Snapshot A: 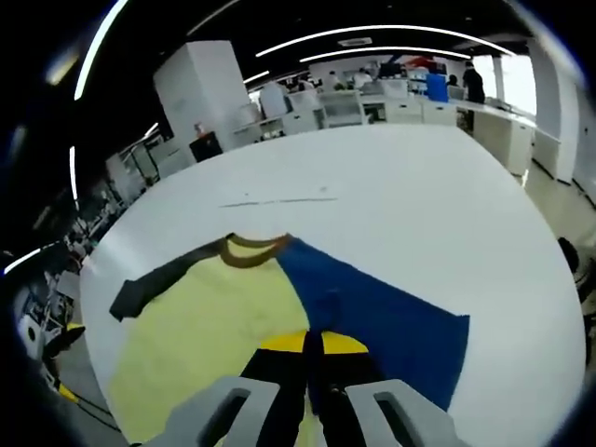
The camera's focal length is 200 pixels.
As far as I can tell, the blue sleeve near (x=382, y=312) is 179mm from the camera.
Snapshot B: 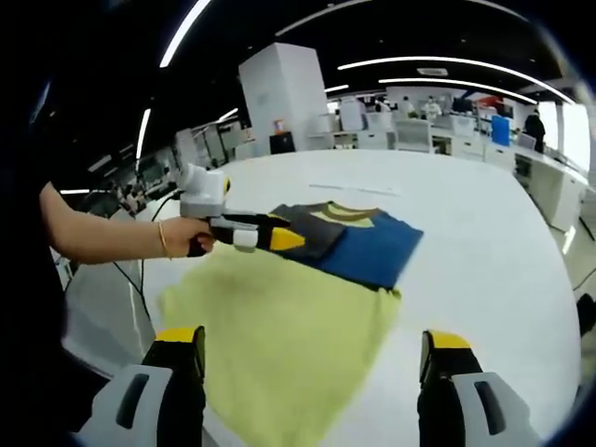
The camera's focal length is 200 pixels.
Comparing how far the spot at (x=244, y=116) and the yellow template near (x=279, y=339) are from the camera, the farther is the spot at (x=244, y=116).
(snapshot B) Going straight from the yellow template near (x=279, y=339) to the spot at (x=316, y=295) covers 77mm.
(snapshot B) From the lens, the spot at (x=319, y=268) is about 295mm away.
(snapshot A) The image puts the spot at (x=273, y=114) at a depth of 2050mm.
